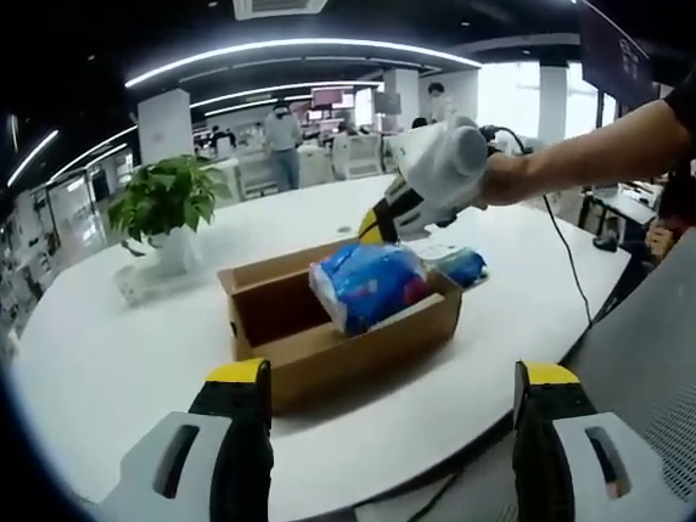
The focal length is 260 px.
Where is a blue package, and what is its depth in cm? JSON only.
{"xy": [363, 285], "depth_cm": 29.2}
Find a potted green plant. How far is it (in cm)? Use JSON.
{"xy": [172, 206], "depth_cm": 43.0}
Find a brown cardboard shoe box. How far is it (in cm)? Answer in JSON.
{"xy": [279, 321], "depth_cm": 36.7}
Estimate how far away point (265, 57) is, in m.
3.597
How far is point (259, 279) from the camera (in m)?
0.470
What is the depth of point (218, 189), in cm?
57.8
